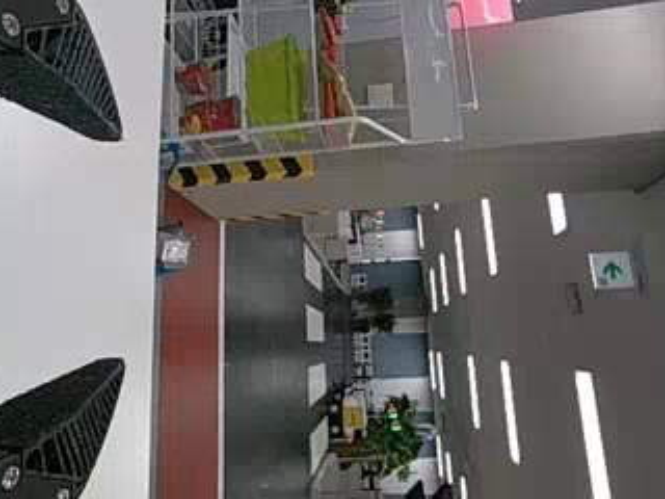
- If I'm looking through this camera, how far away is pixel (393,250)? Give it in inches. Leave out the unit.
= 453.0
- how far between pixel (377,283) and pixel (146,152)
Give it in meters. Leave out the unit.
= 11.233
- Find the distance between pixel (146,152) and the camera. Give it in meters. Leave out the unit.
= 0.571
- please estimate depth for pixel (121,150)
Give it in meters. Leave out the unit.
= 0.510
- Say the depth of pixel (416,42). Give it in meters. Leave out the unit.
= 1.868
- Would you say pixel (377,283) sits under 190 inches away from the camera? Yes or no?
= No.
